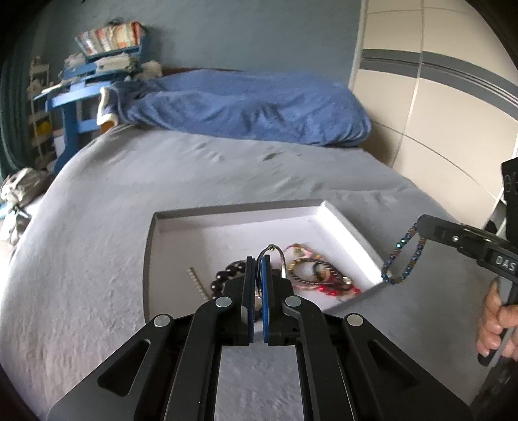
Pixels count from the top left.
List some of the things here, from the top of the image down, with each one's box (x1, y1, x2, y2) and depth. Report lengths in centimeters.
blue blanket: [102, 70, 371, 146]; 89.0 cm
white box: [143, 200, 382, 321]; 27.9 cm
black beaded bracelet: [288, 258, 353, 290]; 23.9 cm
black beaded bracelet: [210, 261, 246, 299]; 22.9 cm

